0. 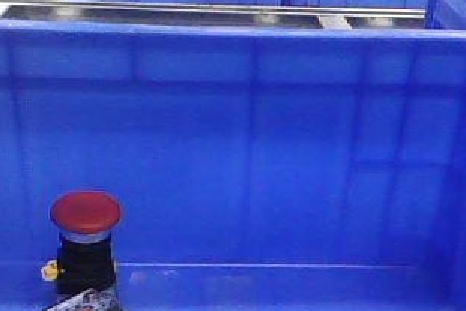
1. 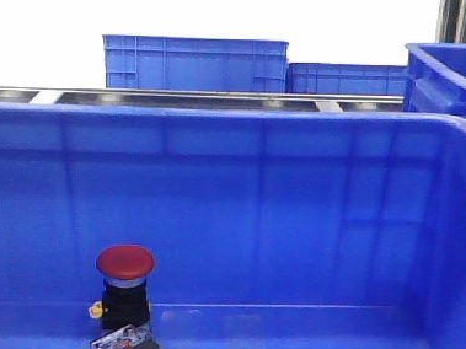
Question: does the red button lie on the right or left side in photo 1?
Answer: Left.

